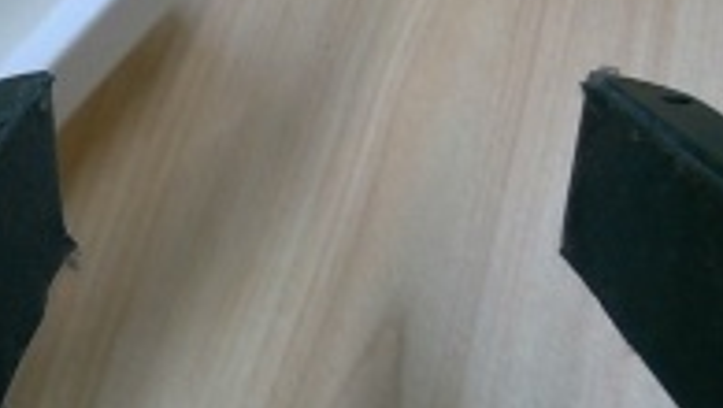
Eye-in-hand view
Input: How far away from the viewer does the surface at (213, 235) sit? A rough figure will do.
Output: 16 centimetres
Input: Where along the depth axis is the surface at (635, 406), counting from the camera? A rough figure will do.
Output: 16 centimetres
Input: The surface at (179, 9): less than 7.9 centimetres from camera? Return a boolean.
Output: False
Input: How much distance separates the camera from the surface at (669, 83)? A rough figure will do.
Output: 18 centimetres
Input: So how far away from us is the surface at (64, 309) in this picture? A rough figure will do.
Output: 15 centimetres
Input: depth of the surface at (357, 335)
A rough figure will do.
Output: 16 centimetres
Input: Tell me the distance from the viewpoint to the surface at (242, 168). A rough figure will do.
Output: 17 centimetres
